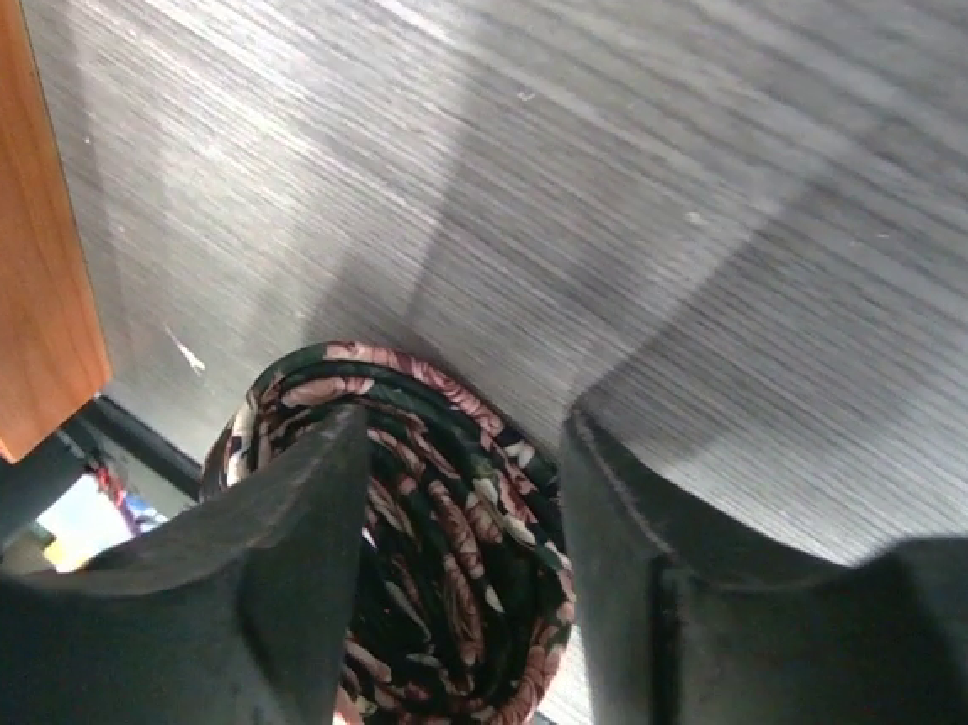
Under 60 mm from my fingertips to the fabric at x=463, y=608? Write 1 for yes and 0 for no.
1
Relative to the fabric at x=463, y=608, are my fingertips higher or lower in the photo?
higher
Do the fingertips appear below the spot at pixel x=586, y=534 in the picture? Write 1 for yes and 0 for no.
0
